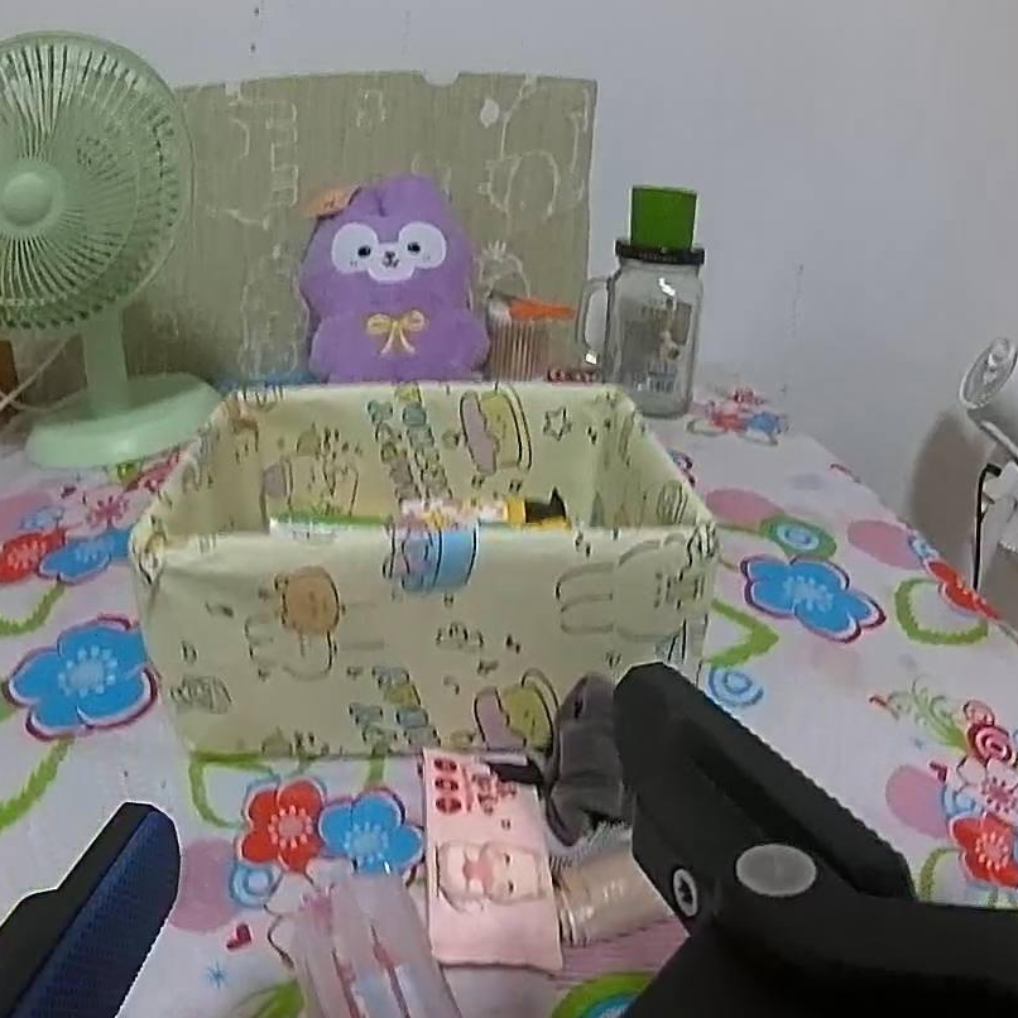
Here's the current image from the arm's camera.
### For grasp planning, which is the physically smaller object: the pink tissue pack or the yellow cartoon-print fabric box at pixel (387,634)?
The pink tissue pack.

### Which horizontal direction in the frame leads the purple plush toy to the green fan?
Left.

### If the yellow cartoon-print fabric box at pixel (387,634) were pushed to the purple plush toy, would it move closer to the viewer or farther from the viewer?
Farther.

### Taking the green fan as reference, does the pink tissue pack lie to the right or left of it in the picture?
Right.

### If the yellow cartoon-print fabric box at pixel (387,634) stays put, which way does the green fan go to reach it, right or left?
Right.

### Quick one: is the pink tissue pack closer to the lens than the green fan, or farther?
Closer.

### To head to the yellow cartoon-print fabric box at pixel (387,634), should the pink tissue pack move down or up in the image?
Up.

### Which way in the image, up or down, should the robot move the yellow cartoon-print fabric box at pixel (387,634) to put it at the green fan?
Up.

